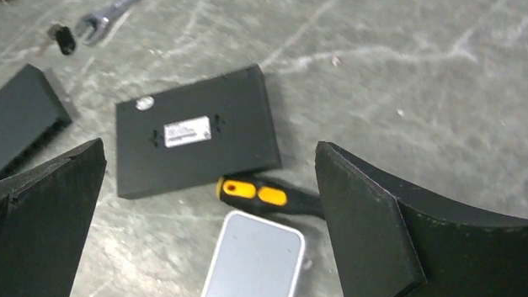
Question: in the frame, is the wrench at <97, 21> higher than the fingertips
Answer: yes

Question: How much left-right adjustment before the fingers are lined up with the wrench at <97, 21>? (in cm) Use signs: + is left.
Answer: +15.8

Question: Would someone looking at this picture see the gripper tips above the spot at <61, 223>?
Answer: yes

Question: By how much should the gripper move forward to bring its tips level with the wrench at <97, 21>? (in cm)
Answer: 30.0

